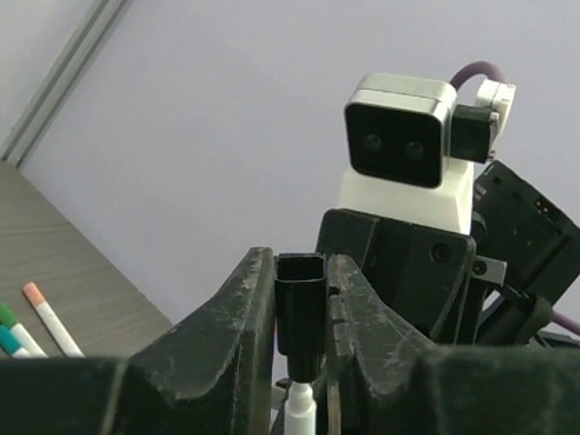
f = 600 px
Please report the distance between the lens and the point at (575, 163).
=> Approximately 643 mm
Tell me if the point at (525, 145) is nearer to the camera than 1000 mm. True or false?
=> True
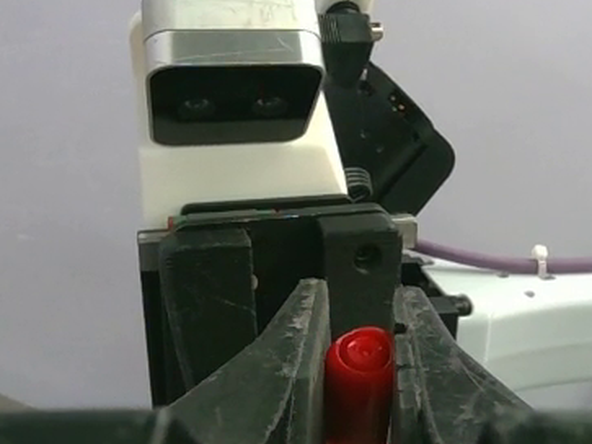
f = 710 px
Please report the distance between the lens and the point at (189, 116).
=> Approximately 194 mm
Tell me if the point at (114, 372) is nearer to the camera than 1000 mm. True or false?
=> True
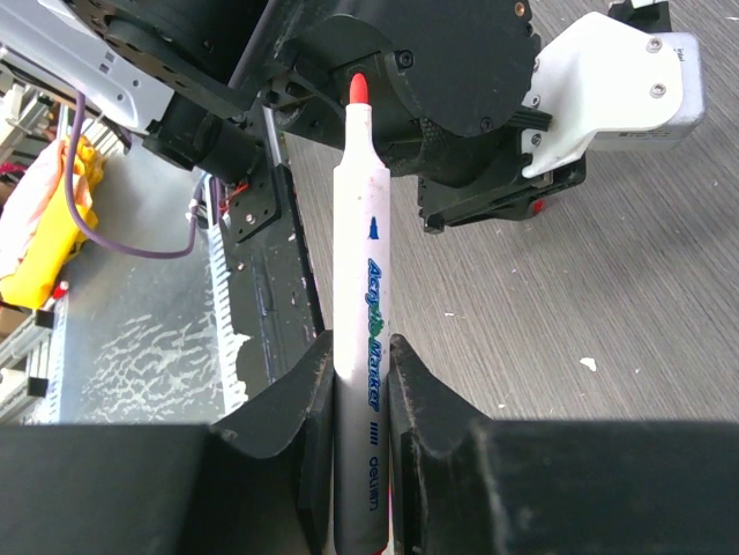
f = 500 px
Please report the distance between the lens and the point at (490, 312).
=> Approximately 358 mm
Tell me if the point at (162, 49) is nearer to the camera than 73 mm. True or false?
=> False
